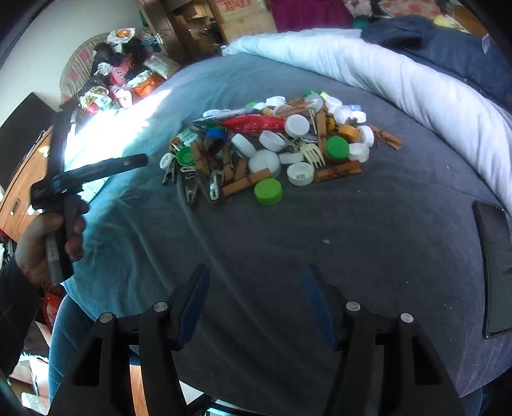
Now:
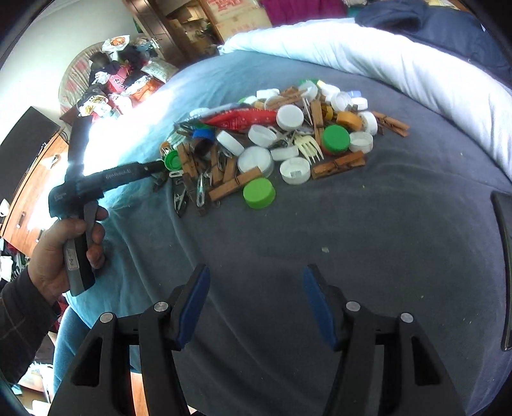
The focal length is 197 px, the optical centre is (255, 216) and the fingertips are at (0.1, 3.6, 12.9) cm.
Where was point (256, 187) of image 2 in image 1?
[266, 186]
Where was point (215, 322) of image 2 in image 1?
[228, 303]
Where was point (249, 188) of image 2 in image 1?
[259, 186]
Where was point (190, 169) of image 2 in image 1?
[203, 165]
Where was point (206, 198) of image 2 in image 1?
[220, 193]
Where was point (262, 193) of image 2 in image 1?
[271, 192]
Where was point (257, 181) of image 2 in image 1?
[266, 181]
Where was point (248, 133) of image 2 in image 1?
[259, 137]
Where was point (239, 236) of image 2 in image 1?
[250, 228]
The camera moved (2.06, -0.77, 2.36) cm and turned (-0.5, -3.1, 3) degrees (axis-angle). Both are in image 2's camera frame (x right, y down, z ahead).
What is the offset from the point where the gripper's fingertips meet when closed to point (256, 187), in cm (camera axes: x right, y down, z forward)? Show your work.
In image 1: (266, 186)
Lens distortion: small
Corrected for the turn = (266, 186) rotated by (0.5, 3.1, -3) degrees = (275, 183)
Parallax in x = 275 - 256 = 19 px
Pixels from centre = 275 - 255 = 20 px
Depth = (focal length * move right - pixels from centre * move ahead) / parallax = (197 * 2.06 - 20 * 2.36) / 19 = (405.82 - 47.2) / 19 = 358.62 / 19 = 18.9 cm
Right of the camera = (x - centre x) * depth / focal length = (256 - 255) * 18.9 / 197 = 0.1 cm
Down from the camera = (y - centre y) * depth / focal length = (187 - 216) * 18.9 / 197 = -2.8 cm
Offset = (right, down, depth) - fingertips = (0.1, -2.8, 18.9) - (0.1, 3.6, 12.9) = (0.0, -6.4, 6.0) cm
Is that point where the fingertips would close? no
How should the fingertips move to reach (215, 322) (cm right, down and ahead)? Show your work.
In image 1: (228, 303)
Lens distortion: too large to triangulate
Depth by eye ≈ 13.5 cm
Right of the camera ≈ -3.1 cm
Down from the camera ≈ 8.2 cm
Offset = (right, down, depth) - fingertips = (-3.1, 8.2, 13.5) - (0.1, 3.6, 12.9) = (-3.2, 4.6, 0.6) cm
Is that point where the fingertips would close? no
